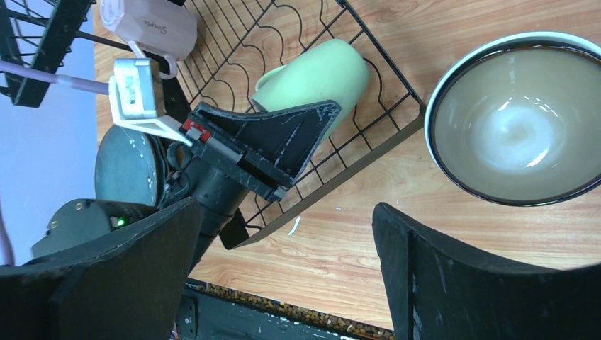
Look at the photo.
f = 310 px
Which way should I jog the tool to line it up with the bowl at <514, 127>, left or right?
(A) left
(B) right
B
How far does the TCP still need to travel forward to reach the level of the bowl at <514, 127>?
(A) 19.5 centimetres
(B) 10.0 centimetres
B
